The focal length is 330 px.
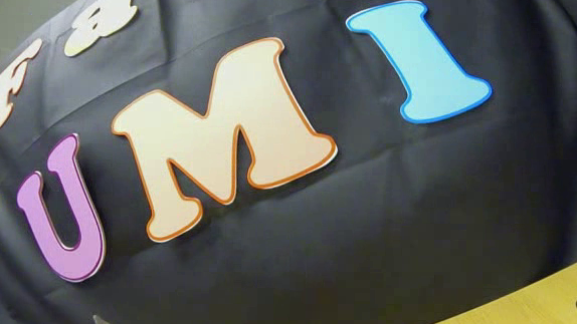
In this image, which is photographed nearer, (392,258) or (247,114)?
(392,258)

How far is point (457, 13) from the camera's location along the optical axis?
1.761 feet

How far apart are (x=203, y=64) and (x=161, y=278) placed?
1.556 ft

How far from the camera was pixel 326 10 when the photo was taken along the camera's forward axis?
607 mm

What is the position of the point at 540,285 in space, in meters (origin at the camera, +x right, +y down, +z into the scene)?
(0.380, 0.193, 0.344)

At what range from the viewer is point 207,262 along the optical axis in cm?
53.3

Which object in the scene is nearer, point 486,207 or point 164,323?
point 486,207

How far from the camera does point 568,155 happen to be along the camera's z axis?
0.436 meters

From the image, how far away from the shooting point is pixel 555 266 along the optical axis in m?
0.400

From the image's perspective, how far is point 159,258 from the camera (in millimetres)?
556

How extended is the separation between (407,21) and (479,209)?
430mm

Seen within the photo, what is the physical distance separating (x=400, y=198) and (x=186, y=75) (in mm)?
489

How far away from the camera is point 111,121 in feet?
2.011

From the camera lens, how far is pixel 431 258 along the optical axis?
450 millimetres

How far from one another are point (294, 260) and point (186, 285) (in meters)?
0.217

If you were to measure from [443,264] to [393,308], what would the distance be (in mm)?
118

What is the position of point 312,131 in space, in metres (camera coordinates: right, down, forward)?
(0.038, -0.058, 0.540)

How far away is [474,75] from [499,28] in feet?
0.541

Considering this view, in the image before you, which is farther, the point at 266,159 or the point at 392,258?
the point at 266,159

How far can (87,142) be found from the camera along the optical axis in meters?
0.606

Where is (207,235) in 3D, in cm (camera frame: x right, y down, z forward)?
(-14.5, 13.7, 54.1)
